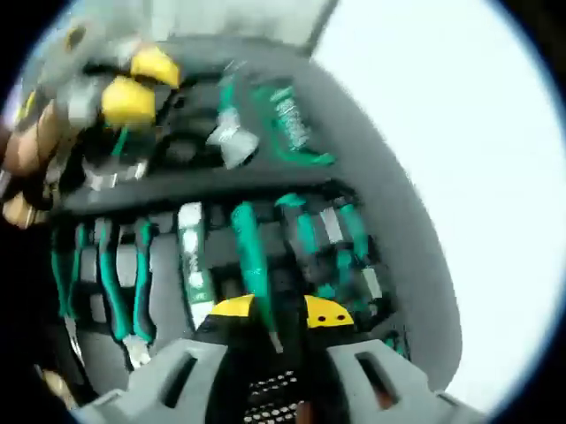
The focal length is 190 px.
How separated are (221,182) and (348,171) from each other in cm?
16.9

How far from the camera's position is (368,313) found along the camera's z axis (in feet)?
0.499

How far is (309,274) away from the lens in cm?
15.5

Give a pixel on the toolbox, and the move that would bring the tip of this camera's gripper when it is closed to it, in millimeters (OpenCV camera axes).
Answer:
(416, 256), offset (198, 16, 102)

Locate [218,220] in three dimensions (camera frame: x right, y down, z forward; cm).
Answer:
(-5.4, 0.8, 15.5)

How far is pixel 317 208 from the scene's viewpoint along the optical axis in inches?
7.61

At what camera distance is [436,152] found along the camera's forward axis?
0.294 m

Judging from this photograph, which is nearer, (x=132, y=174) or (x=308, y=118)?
(x=132, y=174)

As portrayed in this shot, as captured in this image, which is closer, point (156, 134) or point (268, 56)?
point (156, 134)

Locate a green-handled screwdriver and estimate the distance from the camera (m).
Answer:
(250, 256), 0.144 m

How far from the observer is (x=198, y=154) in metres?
0.175

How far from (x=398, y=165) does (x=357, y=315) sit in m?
0.348

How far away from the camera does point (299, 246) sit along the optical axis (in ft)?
0.530

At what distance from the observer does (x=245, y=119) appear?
21.9 cm

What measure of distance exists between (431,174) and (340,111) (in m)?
0.253

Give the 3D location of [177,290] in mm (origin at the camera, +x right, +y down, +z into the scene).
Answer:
(-79, 60, 117)

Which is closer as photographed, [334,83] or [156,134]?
[156,134]

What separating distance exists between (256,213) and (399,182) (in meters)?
0.300

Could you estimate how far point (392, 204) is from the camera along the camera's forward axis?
10.34 inches
